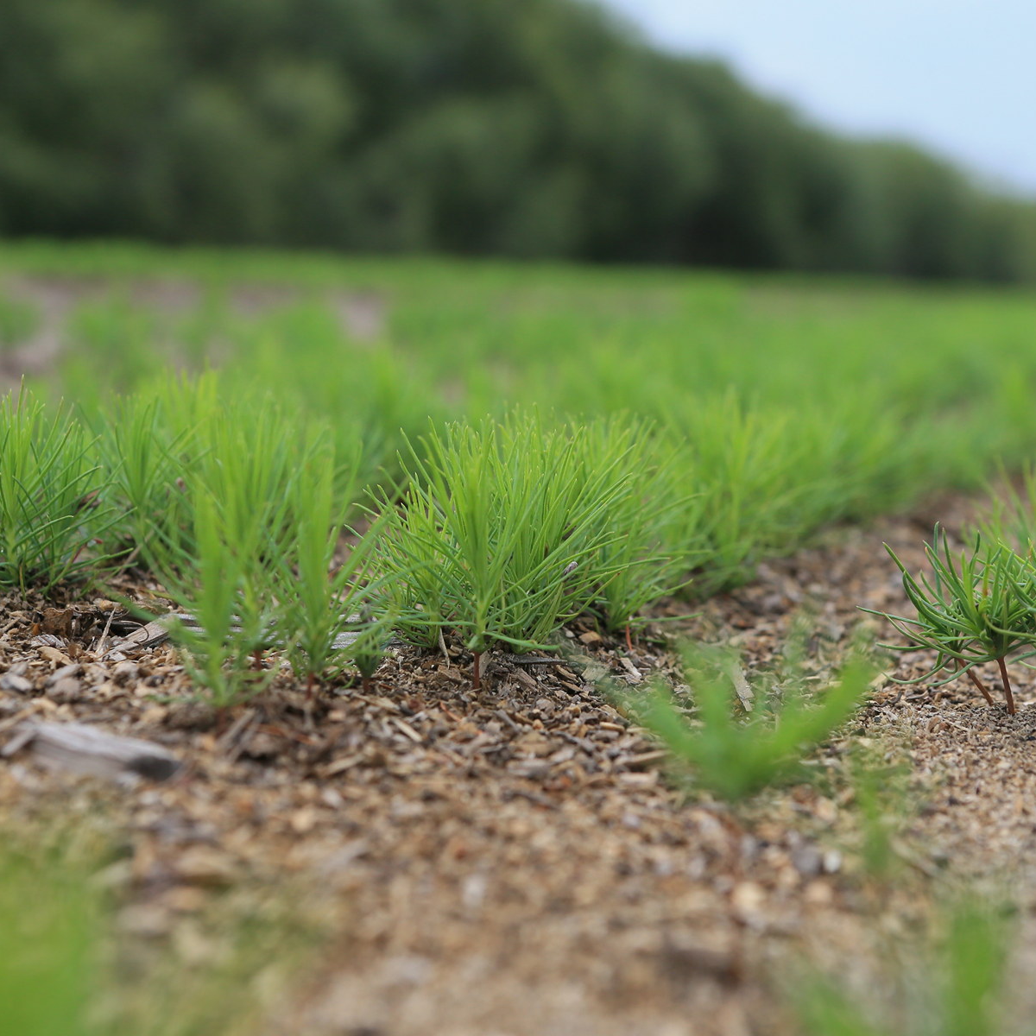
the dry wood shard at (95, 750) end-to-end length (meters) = 0.048
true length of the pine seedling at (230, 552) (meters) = 0.089
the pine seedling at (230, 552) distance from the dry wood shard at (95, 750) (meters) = 0.068
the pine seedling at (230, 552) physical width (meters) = 0.044
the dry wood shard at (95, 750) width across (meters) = 0.013
